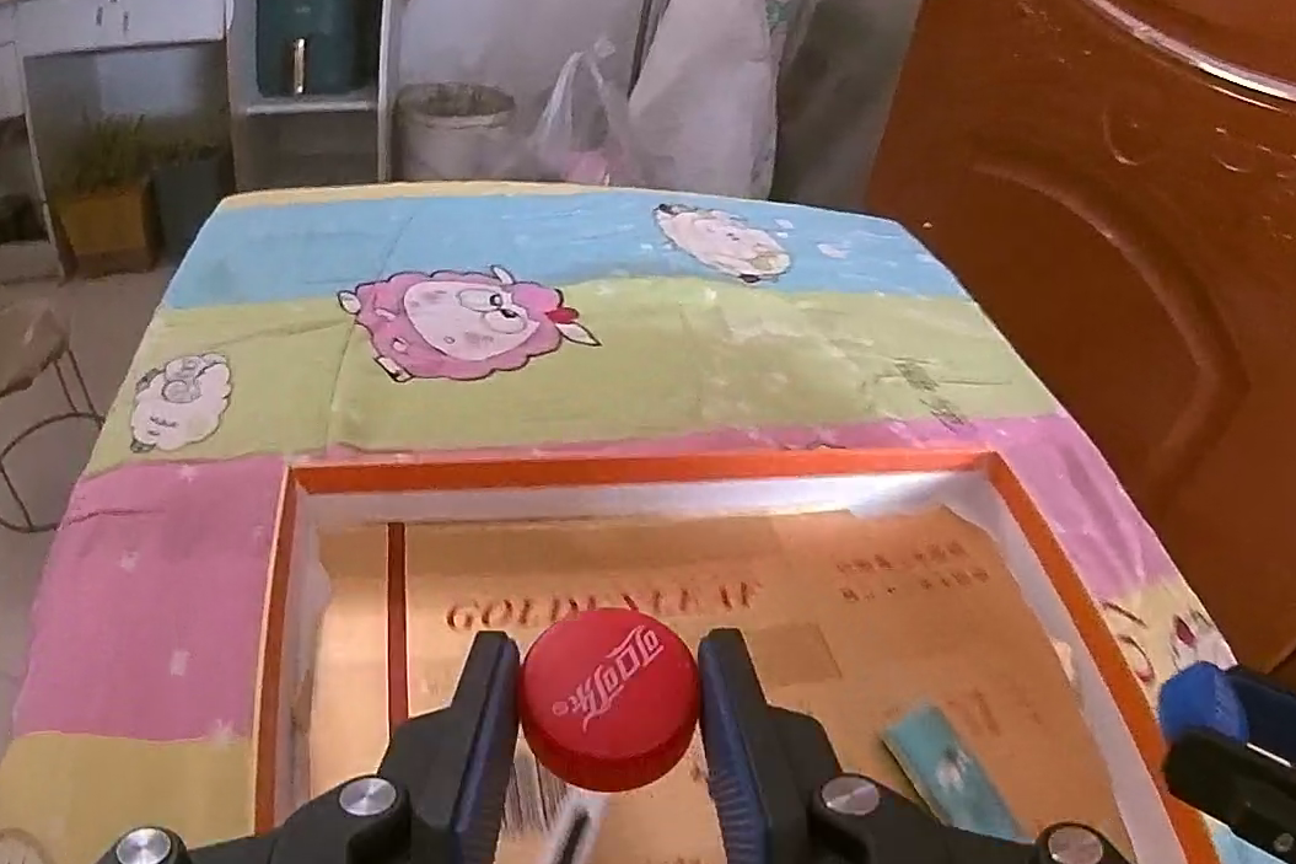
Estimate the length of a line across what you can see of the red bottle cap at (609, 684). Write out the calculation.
Actual size ≈ 3.0 cm
Endpoints: (609, 608), (609, 792)
Size in the image = 792 - 608 = 184 px
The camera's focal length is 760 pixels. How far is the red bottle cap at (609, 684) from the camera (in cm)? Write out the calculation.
Distance from the camera = focal length · actual size / size in the image = 760 · 3.0 / 184 = 12.4 cm
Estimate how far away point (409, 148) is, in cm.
154.9
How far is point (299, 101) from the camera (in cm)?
135.8
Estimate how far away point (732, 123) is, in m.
1.273
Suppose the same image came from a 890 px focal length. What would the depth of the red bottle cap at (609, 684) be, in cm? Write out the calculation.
Distance from the camera = focal length · actual size / size in the image = 890 · 3.0 / 184 = 14.5 cm
